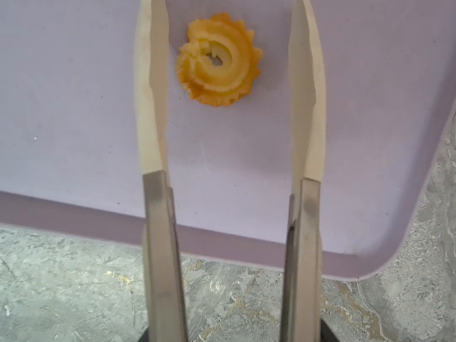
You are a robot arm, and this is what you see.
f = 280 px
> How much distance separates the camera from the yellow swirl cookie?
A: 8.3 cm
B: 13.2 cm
B
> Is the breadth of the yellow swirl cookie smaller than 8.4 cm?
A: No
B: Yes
B
